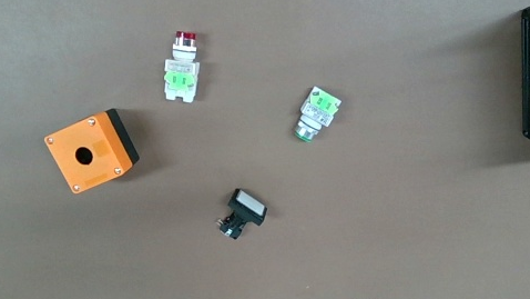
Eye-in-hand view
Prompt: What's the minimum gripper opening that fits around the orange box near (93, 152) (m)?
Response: Looks like 0.085m.

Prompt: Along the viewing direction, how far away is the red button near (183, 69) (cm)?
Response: That's 51.4cm.

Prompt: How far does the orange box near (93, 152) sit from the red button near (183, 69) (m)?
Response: Close to 0.144m.

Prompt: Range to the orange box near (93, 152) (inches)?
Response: Maybe 19.9in.

